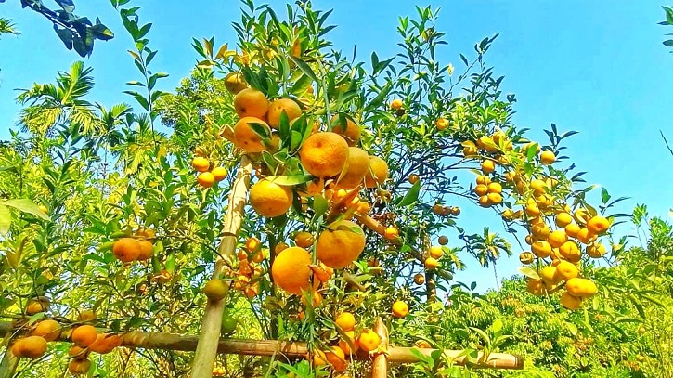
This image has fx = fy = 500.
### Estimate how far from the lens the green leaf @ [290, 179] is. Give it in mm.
618 mm.

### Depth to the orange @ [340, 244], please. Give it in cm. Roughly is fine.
64 cm.

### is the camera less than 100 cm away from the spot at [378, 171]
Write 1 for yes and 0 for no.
1

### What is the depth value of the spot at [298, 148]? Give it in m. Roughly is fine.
0.65 m.

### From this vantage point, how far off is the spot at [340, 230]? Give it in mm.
653 mm.

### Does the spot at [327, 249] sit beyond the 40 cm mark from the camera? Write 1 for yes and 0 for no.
1

